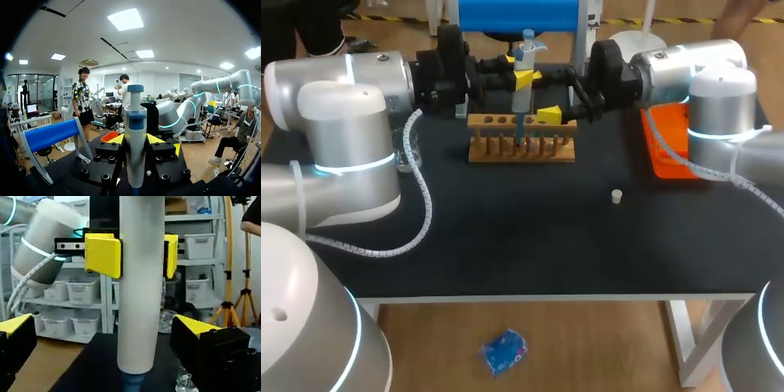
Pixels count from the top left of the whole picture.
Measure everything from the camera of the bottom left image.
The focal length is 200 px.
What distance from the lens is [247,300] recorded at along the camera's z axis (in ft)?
5.88

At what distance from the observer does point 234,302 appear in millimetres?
2201

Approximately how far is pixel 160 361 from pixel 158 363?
1.2 centimetres

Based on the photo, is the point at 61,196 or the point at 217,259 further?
the point at 61,196

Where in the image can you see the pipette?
(140, 283)

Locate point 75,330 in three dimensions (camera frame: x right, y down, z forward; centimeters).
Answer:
(-57.9, 40.9, 208.3)

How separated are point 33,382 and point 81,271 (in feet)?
4.48

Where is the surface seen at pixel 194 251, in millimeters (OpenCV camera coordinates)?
(601, -369, 1740)

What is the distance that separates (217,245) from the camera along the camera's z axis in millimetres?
1848

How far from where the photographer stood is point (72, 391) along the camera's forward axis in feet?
1.36

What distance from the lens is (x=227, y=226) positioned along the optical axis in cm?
153.7

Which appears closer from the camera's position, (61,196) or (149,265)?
(149,265)

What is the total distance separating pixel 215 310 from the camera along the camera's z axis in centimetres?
196.4

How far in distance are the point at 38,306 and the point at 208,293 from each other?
6.593 feet

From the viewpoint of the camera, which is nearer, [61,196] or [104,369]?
[104,369]

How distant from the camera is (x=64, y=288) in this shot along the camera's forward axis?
197.0 centimetres

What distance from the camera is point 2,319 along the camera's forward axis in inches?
89.08

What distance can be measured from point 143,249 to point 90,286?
71.44 inches
